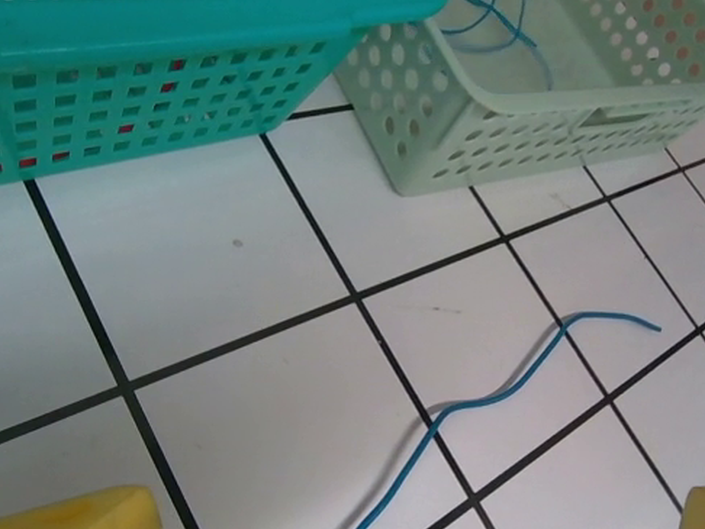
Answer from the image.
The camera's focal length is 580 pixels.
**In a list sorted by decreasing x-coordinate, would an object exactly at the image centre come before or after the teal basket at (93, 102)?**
before

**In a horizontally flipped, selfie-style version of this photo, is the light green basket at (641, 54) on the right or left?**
left

